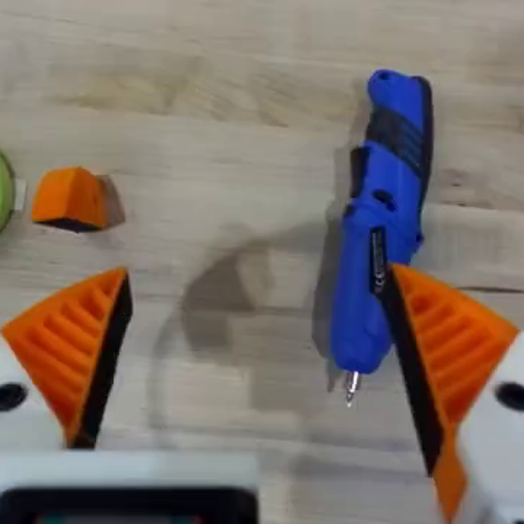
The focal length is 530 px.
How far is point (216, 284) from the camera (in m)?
0.387
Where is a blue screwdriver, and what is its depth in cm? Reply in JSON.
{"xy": [392, 160], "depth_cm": 35.2}
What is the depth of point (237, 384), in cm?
38.5
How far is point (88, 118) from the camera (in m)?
0.391
